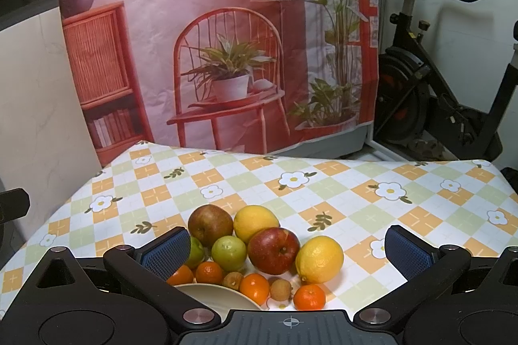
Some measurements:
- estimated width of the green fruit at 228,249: 5 centimeters
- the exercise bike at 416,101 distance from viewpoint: 130 centimeters
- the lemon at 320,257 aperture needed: 6 centimeters
